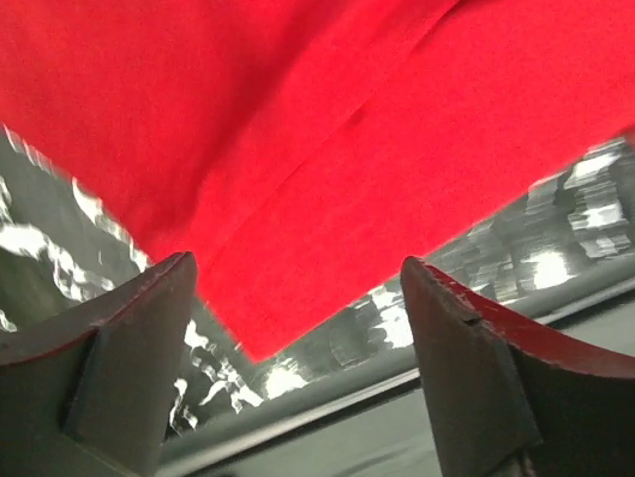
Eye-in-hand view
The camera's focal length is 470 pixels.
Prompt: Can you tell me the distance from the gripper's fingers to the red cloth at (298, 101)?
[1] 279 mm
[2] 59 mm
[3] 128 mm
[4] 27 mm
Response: [3] 128 mm

